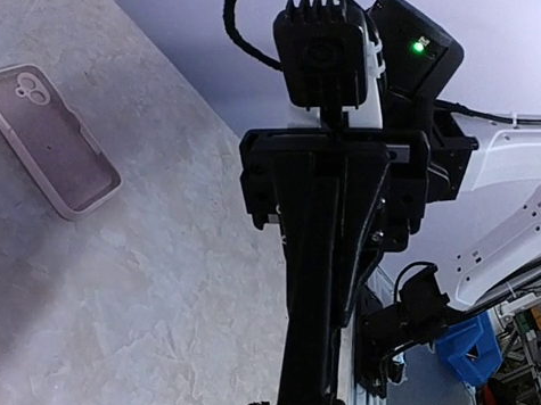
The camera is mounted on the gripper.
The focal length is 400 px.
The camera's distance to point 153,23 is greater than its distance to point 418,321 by 105 mm.
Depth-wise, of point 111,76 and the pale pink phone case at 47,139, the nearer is the pale pink phone case at 47,139.
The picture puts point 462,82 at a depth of 565 mm.
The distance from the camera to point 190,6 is 578 mm.
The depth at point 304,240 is 140 mm.
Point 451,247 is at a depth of 729 mm.
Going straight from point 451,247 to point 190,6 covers 641 mm.
